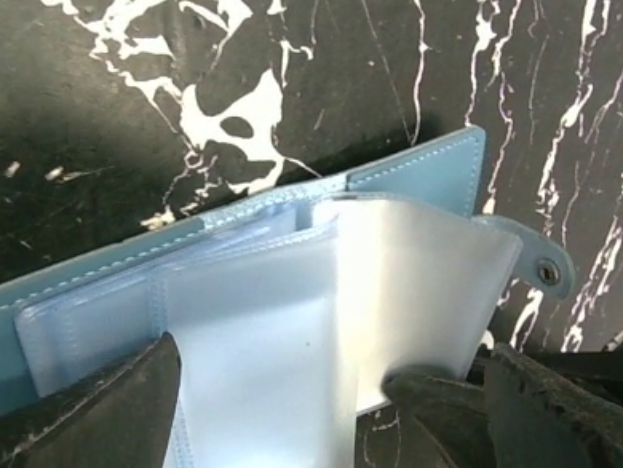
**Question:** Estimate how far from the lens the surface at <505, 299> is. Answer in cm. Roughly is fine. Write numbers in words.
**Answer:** twenty-nine centimetres

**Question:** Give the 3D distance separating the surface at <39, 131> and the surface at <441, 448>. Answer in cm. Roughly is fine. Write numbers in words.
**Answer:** sixteen centimetres

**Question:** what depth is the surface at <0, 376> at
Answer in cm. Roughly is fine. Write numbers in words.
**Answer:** thirteen centimetres

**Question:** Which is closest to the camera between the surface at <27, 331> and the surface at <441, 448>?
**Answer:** the surface at <27, 331>

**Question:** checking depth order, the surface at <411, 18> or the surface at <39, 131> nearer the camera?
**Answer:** the surface at <39, 131>

